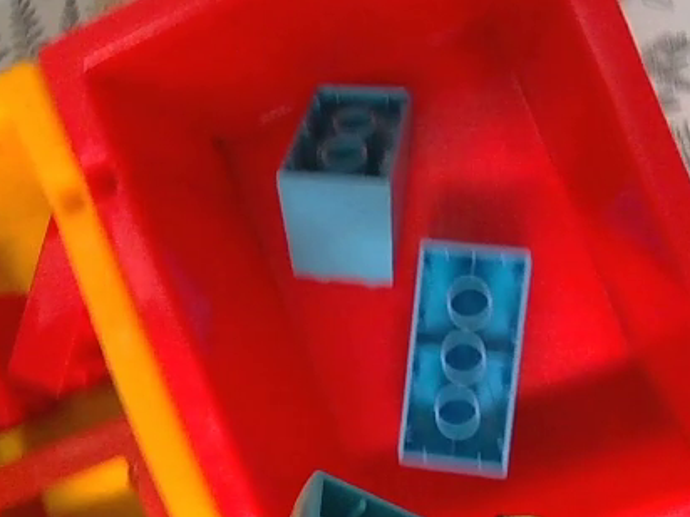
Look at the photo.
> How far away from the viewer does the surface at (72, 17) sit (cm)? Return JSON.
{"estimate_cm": 24.1}
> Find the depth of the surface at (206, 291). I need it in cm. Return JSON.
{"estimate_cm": 16.4}
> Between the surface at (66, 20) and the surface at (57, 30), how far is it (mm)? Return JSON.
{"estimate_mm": 5}
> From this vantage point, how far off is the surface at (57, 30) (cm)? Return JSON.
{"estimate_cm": 24.2}
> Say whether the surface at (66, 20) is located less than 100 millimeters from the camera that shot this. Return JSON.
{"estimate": false}
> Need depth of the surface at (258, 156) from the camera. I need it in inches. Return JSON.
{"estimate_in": 8.8}
